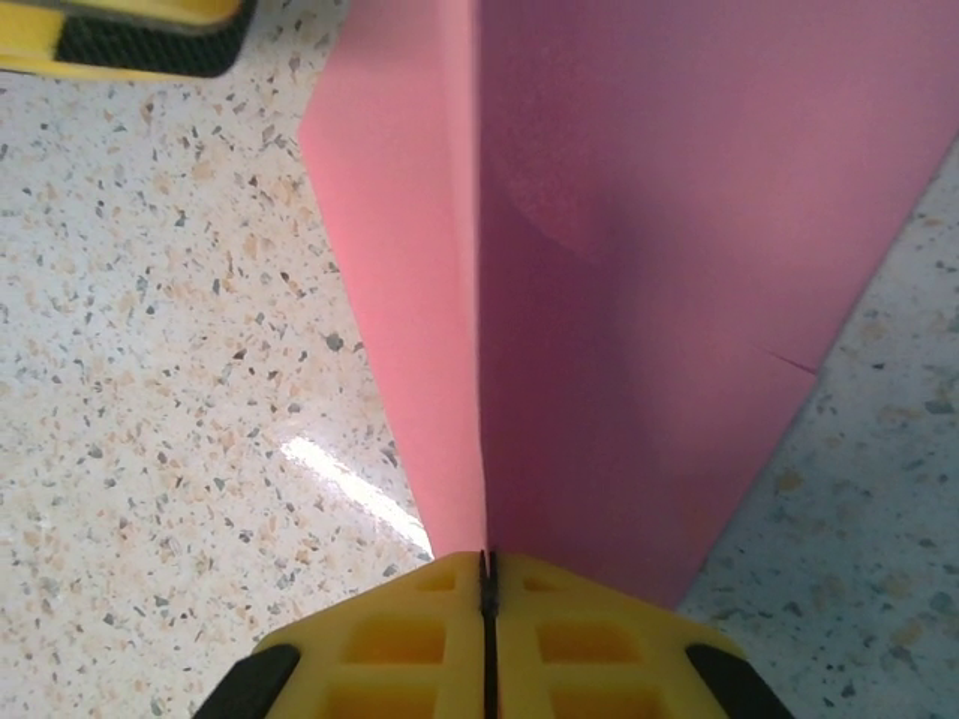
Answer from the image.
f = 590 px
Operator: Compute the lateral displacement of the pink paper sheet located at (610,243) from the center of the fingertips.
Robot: 1.9 cm to the right
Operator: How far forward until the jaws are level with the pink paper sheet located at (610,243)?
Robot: 2.3 cm
